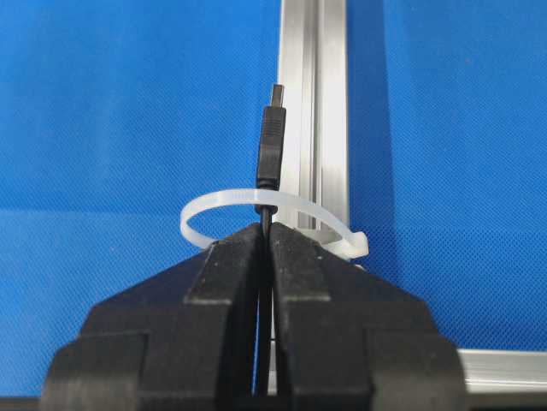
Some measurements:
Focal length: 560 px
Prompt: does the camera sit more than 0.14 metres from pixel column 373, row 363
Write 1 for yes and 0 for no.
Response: 0

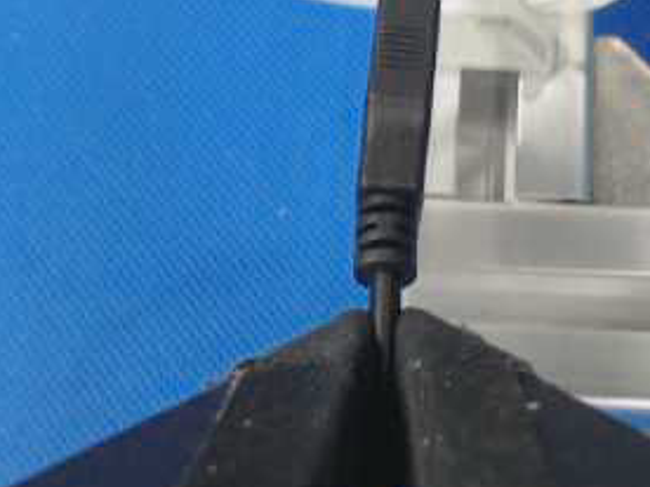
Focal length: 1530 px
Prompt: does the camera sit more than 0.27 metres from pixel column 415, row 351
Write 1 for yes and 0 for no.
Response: 0

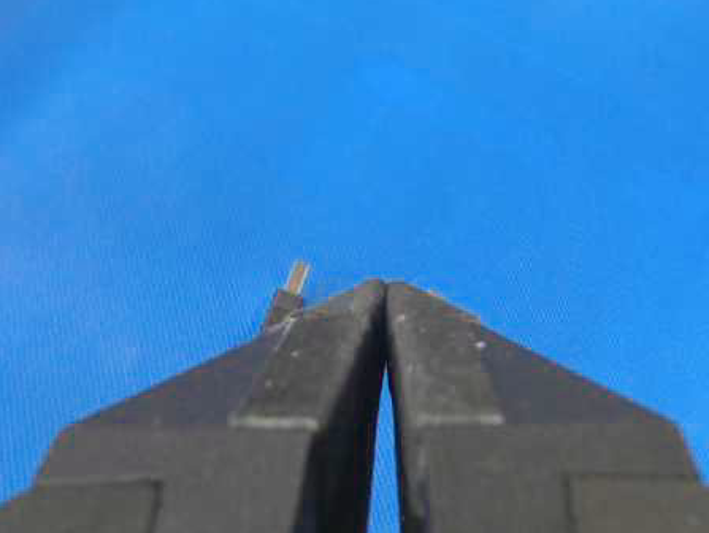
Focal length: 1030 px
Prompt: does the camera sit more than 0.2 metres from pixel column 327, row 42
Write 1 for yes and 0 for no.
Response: 1

